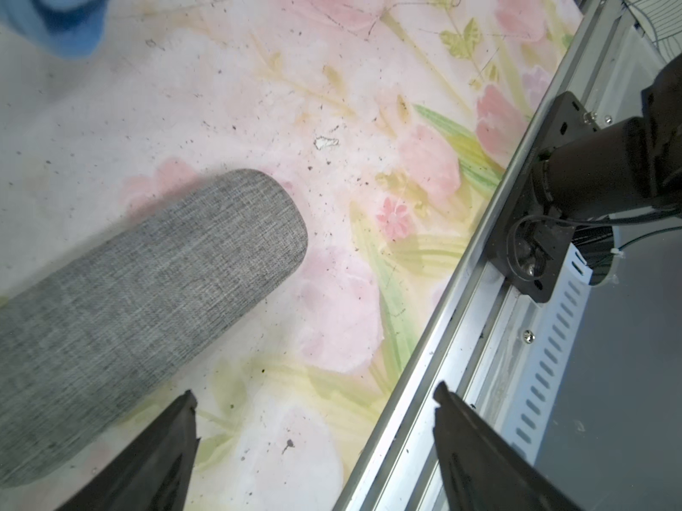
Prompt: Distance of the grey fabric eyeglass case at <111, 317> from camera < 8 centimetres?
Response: no

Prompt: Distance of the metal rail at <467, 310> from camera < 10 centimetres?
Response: no

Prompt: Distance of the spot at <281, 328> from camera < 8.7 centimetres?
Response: no

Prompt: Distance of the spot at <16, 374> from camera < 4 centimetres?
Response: no

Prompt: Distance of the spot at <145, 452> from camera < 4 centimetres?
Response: no

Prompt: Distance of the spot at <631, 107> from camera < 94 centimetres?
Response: yes

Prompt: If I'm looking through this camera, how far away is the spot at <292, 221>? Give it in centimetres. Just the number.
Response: 14.8

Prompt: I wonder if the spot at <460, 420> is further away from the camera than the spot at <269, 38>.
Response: no

